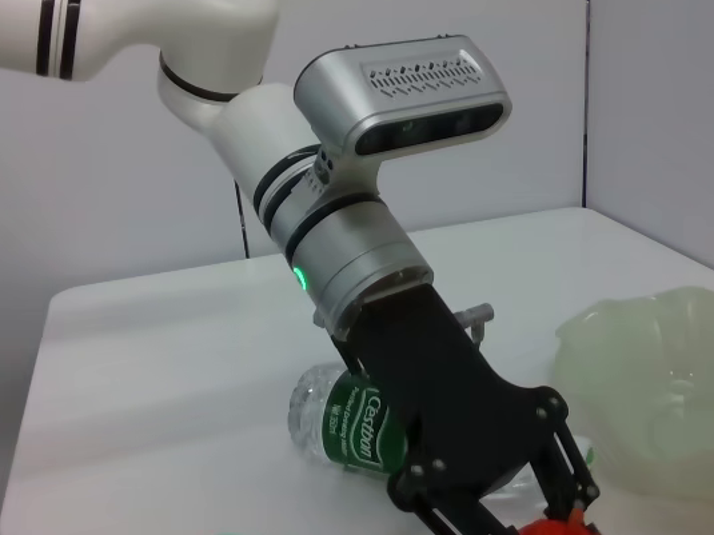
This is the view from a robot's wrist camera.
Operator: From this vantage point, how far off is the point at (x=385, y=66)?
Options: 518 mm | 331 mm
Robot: 331 mm
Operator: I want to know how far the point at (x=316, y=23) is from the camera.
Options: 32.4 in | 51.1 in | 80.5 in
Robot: 32.4 in
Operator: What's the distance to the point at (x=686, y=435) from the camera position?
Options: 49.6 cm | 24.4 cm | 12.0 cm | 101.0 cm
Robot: 49.6 cm
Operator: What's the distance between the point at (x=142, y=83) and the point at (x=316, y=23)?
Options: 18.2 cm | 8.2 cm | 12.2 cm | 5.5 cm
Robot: 18.2 cm
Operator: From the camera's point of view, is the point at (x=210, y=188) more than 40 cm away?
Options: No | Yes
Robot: Yes
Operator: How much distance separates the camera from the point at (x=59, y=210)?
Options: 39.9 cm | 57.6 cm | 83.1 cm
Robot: 83.1 cm
